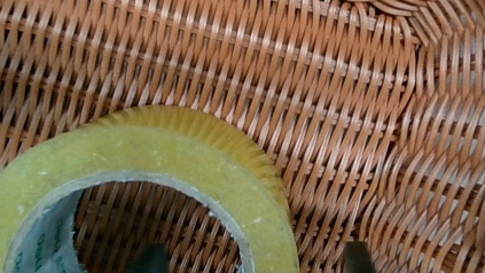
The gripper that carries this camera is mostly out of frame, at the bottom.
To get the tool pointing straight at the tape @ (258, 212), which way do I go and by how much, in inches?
Right 0.1 in, up 1.2 in
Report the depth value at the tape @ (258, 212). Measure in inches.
Roughly 5.2 in
